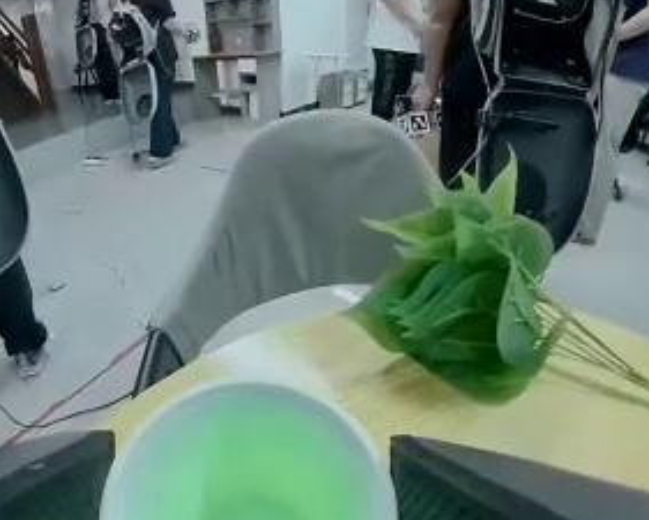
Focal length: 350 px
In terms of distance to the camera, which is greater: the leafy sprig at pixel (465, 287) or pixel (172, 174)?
pixel (172, 174)
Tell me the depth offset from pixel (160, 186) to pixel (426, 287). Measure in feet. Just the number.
-6.5
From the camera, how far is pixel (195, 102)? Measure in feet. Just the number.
12.1
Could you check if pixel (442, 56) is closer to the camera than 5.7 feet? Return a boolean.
True
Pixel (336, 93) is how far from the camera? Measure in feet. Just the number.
12.8
